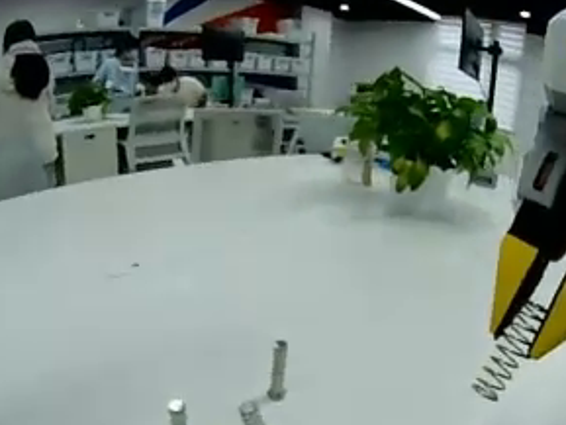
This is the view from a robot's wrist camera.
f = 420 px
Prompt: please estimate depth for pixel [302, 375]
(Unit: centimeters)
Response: 37.6

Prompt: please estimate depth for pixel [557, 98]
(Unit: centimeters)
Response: 18.0

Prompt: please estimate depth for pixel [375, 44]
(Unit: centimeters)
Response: 691.5

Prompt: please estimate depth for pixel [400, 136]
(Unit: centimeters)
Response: 86.1

